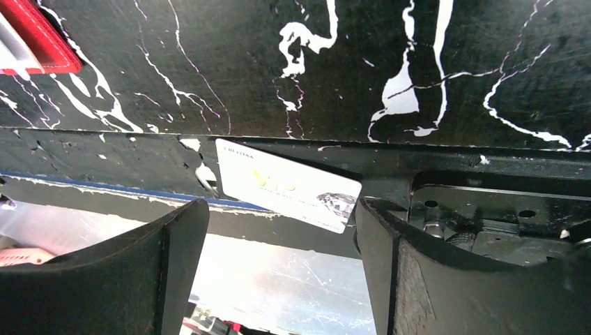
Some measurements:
For the pale credit card, what's the left/right correction for the gripper?
right 0.6 cm

How far must the arm move sideways so the gripper is aligned with the red card holder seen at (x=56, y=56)?
left 10.5 cm

Along the tool's pointing axis, how far past the tip is the pale credit card?
2.5 cm

Tell me the along-axis distance from the gripper's tips to the red card holder.
5.1 cm

